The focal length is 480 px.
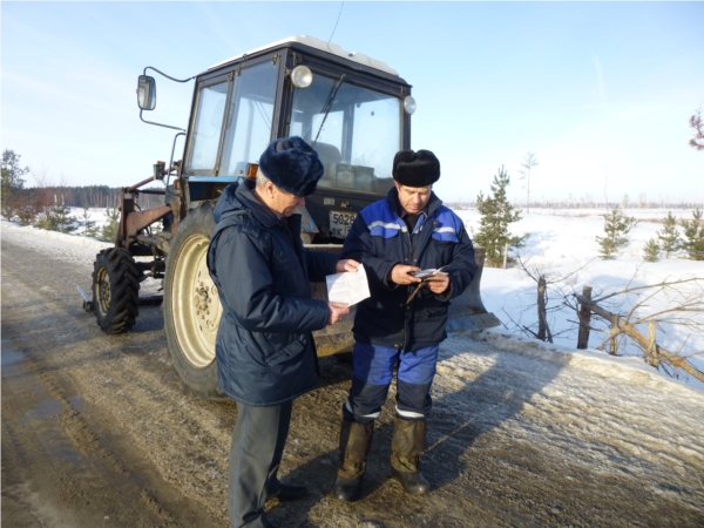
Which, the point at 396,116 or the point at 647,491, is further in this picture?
the point at 396,116

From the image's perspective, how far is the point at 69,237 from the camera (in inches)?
691

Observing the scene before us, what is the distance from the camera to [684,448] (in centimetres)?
295

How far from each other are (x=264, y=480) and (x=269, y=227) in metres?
1.08

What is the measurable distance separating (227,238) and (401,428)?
1373 millimetres

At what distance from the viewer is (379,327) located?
244 centimetres

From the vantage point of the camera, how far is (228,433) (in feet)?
9.93

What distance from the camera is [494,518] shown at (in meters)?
2.27

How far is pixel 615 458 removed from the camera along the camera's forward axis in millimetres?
2844

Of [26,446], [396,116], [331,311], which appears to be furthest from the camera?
[396,116]

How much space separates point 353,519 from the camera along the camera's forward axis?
2.23 metres

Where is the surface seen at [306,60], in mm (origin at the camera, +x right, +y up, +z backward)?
(-359, 1620, -3799)

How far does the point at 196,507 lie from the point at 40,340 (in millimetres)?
3669

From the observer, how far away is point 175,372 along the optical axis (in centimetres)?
412

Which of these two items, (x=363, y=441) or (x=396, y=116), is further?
(x=396, y=116)

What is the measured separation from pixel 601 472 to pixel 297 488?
67.1 inches

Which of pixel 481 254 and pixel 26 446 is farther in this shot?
pixel 481 254

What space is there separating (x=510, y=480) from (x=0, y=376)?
13.1ft

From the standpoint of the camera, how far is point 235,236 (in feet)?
5.97

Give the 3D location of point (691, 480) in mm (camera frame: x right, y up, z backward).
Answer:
(1858, -1184, -2611)

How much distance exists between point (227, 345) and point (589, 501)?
77.5 inches

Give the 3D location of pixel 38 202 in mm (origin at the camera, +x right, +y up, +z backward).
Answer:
(-19695, 3865, -29953)

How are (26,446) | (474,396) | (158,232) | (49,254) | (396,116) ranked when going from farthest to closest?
(49,254), (158,232), (396,116), (474,396), (26,446)
